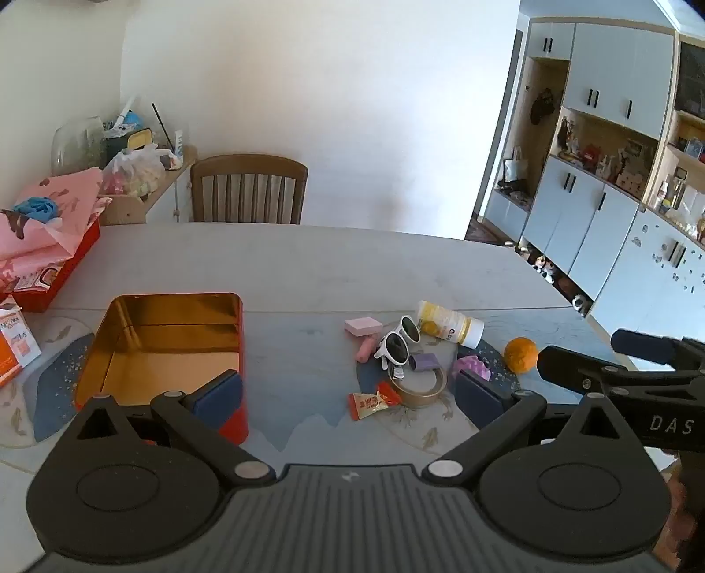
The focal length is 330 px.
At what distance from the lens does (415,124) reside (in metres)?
1.237

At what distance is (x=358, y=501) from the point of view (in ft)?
0.164

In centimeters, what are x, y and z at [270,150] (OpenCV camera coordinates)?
(-31.4, -56.8, 119.6)

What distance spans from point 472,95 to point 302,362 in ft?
4.480

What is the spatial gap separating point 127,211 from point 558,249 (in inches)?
106.89

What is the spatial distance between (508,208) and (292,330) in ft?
9.695

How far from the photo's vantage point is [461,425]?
36.3 centimetres

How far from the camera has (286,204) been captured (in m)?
1.261

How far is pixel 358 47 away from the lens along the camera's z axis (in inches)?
39.51

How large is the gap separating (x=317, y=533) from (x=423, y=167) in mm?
1487

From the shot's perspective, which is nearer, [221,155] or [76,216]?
[76,216]

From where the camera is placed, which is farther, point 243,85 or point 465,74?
point 465,74

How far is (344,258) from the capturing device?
2.128 feet

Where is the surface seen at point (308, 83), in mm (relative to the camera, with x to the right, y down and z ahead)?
(-157, -798, 1062)

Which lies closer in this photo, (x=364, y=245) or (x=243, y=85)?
(x=364, y=245)

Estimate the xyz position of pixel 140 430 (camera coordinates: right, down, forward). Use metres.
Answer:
(-0.062, 0.041, 0.077)

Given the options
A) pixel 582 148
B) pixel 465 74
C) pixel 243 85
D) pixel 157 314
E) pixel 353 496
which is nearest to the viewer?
pixel 353 496

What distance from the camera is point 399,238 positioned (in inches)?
29.92

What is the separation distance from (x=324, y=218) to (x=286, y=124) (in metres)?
0.449

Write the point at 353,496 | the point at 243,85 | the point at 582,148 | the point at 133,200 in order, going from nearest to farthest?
the point at 353,496 < the point at 133,200 < the point at 243,85 < the point at 582,148

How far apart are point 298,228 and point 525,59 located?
3117mm

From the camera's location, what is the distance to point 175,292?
0.485 metres

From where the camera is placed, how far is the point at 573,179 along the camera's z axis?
1985 millimetres
